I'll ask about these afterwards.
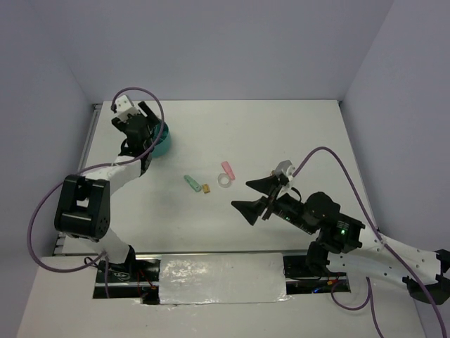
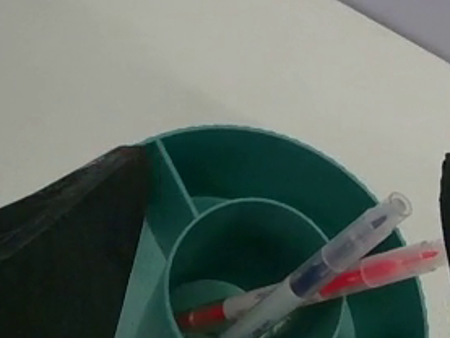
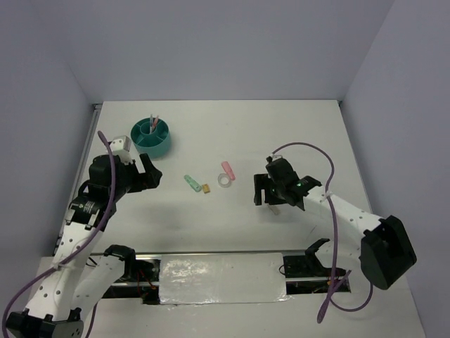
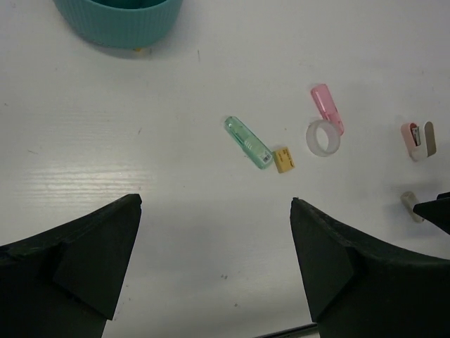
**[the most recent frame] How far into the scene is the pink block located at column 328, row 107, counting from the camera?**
Roughly 42.3 cm.

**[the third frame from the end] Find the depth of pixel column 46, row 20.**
Roughly 39.3 cm.

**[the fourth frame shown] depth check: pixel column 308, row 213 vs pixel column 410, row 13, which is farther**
Pixel column 410, row 13.

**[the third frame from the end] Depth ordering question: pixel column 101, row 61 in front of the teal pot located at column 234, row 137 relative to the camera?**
No.

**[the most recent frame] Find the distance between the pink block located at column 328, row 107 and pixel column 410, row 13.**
Roughly 30.1 cm.

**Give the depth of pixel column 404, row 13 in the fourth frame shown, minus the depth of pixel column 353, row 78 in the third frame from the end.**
9.8 cm.

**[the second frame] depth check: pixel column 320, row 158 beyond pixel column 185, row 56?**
No.

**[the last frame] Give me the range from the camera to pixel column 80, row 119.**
Roughly 31.9 cm.

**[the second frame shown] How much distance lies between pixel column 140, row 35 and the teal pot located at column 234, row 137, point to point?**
Roughly 15.5 cm.

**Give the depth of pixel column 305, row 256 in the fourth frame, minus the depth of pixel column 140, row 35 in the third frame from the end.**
-28.1 cm.

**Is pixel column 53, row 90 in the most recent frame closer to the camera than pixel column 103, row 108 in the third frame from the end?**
Yes.

